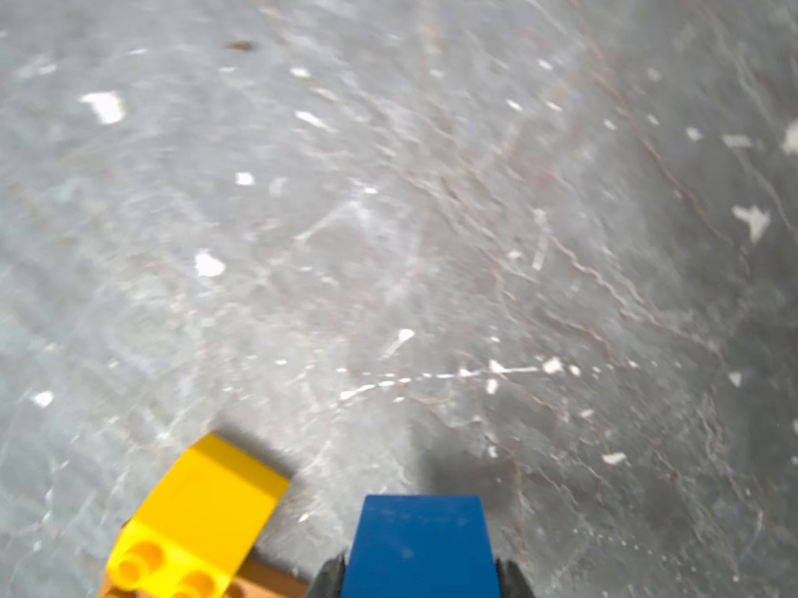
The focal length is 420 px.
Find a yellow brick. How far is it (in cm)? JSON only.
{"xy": [185, 541], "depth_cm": 11.8}
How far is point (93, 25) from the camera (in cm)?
12.2
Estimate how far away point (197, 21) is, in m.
0.121
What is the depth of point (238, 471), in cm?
13.2
